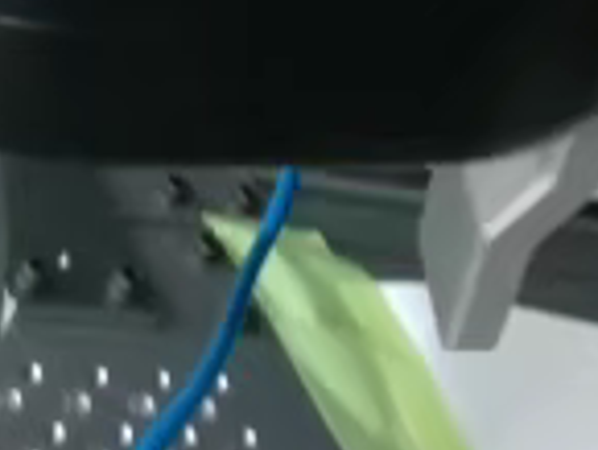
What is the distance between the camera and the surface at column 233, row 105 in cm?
Depth: 8.9 centimeters.
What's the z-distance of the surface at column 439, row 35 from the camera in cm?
Approximately 8.6 centimeters.
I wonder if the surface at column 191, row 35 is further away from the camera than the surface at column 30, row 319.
no
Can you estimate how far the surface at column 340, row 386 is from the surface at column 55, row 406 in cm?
Around 10.1 centimeters, point to point.
